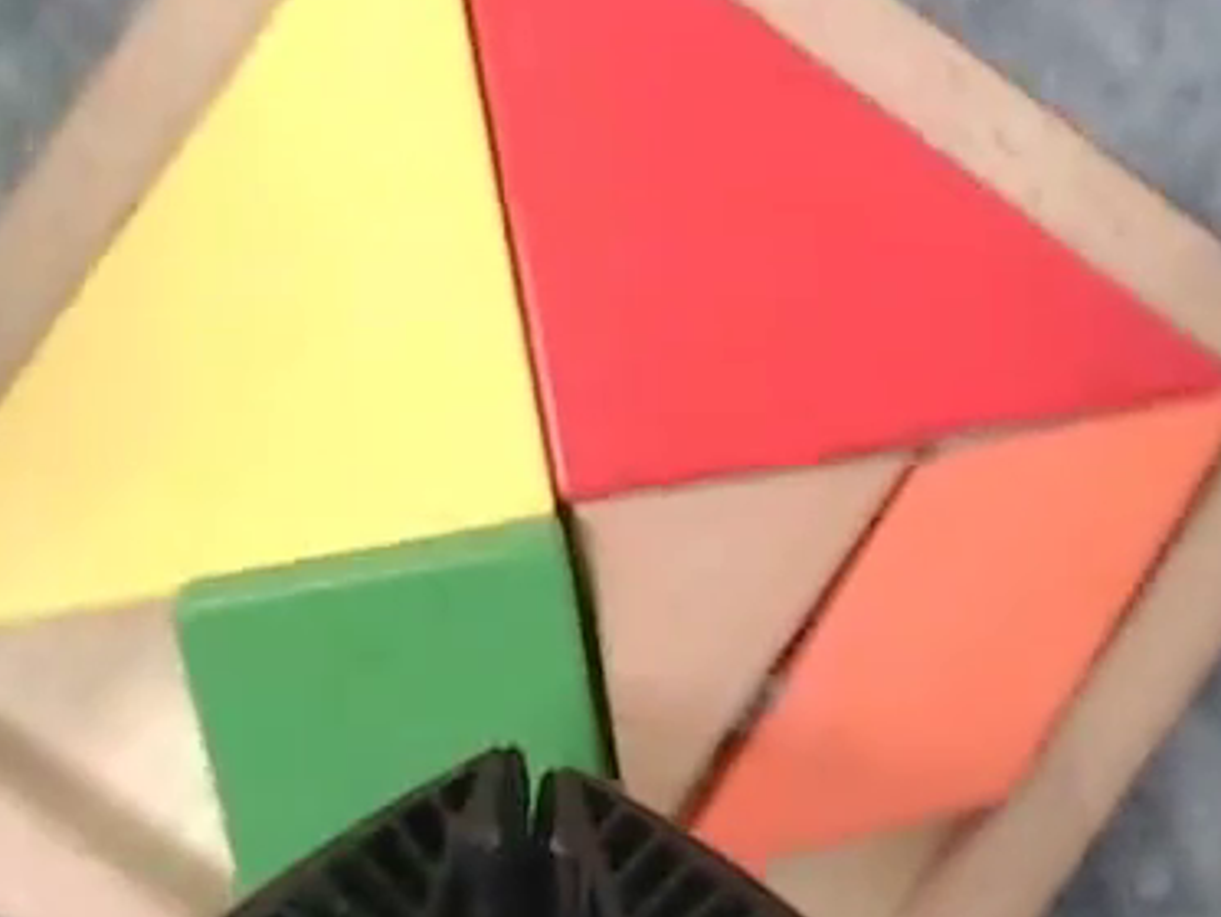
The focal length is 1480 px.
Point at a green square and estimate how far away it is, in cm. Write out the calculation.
Pixel: (381, 686)
Edges: (204, 741), (586, 649)
Span in pixels = sqrt((586 - 204)^2 + (741 - 649)^2) = 393 px
Actual span: about 3.8 cm
Depth = focal length * actual span / span in pixels = 1480 * 3.8 / 393 = 14.3 cm
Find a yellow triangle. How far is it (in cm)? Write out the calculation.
Pixel: (250, 407)
Edges: (118, 234), (518, 519)
Span in pixels = sqrt((518 - 118)^2 + (519 - 234)^2) = 491 px
Actual span: about 4.7 cm
Depth = focal length * actual span / span in pixels = 1480 * 4.7 / 491 = 14.2 cm
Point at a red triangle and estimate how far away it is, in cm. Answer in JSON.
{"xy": [741, 243], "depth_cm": 14.5}
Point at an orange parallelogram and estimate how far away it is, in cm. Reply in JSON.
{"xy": [970, 604], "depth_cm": 14.8}
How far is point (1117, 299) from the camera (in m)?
0.148
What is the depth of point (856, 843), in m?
0.152
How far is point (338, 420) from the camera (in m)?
0.143
